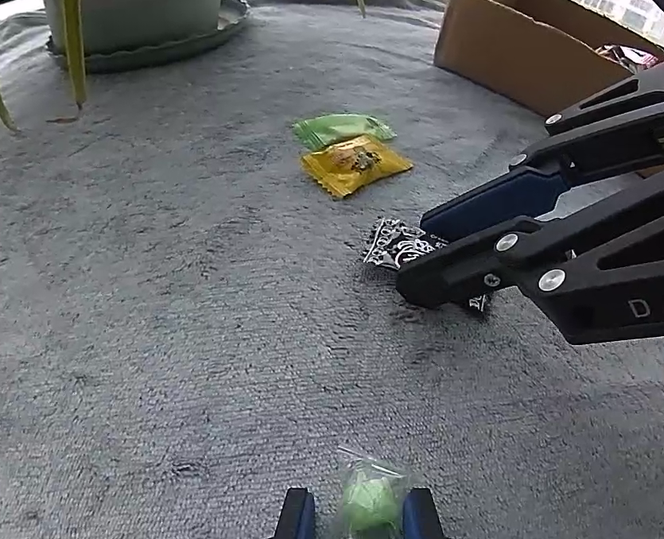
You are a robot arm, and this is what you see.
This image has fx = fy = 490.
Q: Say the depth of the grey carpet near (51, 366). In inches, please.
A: 5.5
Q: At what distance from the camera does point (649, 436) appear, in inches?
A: 5.6
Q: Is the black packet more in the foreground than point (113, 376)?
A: no
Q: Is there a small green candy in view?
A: yes
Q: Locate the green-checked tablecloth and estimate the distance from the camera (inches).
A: not in view
